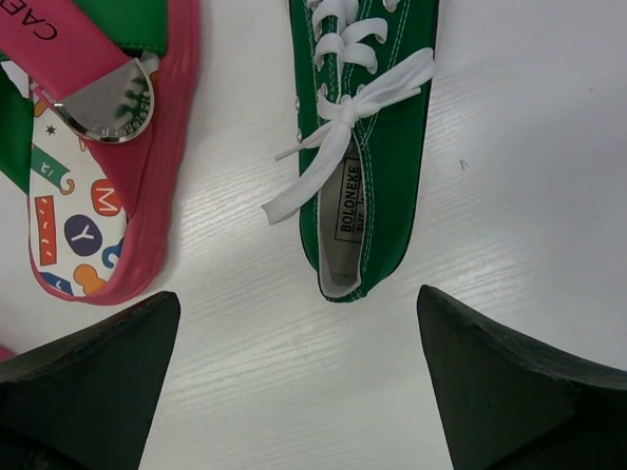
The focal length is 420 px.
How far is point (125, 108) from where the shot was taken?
8.57 inches

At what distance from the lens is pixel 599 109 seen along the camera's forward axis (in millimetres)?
247

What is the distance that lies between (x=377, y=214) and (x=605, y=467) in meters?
0.167

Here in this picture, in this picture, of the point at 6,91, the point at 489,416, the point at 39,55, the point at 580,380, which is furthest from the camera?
the point at 6,91

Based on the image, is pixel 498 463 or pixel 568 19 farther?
pixel 568 19

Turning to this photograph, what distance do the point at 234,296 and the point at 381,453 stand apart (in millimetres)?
153

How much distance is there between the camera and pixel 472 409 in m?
0.099

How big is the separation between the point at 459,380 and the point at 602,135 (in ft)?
0.716

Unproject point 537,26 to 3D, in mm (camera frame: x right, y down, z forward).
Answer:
(131, -122, 245)

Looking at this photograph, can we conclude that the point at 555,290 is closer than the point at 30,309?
Yes

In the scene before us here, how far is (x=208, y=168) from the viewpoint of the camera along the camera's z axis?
0.279 m

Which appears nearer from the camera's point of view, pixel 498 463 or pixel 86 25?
pixel 498 463

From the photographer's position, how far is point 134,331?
11.2 centimetres

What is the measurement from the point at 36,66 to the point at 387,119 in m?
0.172

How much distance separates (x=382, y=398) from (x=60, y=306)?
245 millimetres

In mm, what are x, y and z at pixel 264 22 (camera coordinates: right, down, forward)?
(-31, -133, 262)

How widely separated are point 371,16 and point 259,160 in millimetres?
112

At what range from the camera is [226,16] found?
0.867ft

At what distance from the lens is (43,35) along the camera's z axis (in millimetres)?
198

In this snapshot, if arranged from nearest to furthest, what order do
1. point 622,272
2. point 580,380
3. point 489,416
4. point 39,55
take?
point 580,380 < point 489,416 < point 39,55 < point 622,272

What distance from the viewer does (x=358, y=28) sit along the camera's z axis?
0.192m

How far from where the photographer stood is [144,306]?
123 mm

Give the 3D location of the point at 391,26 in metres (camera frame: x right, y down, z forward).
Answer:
(0.039, -0.104, 0.210)
